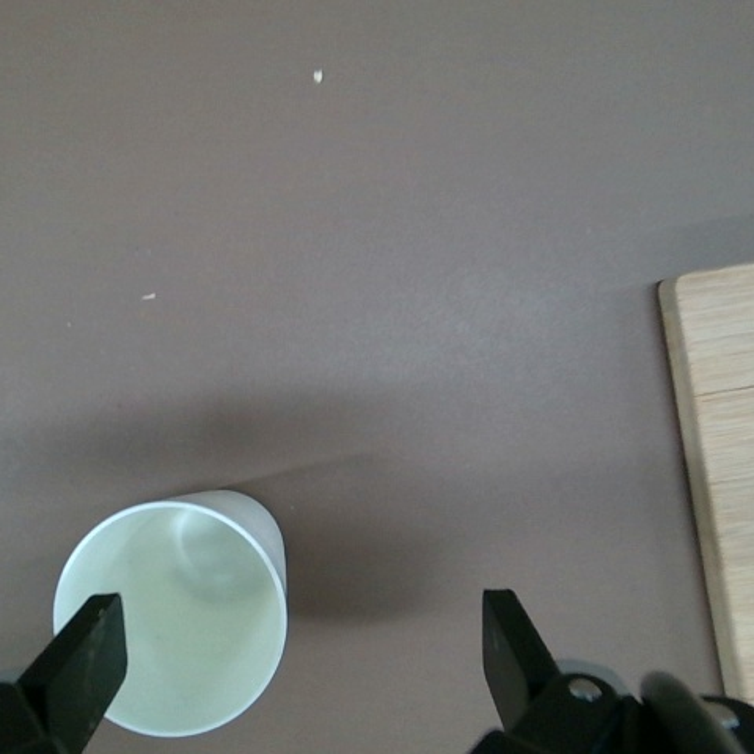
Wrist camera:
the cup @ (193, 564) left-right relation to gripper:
left
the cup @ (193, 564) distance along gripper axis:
108 millimeters
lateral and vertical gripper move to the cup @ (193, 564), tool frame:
left: 56 millimeters / down: 37 millimeters
